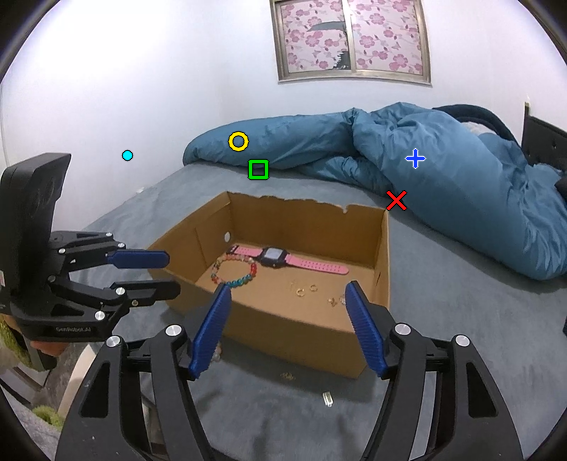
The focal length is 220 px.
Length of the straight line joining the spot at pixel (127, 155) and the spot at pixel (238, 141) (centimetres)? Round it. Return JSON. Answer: {"estimate_cm": 105}
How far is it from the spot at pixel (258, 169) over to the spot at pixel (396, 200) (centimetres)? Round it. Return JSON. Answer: {"estimate_cm": 54}
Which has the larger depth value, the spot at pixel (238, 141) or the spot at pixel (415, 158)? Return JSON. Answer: {"estimate": "spot at pixel (238, 141)"}
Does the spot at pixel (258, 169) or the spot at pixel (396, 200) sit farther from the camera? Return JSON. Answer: {"estimate": "spot at pixel (258, 169)"}
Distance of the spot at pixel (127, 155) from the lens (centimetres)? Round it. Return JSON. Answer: {"estimate_cm": 116}
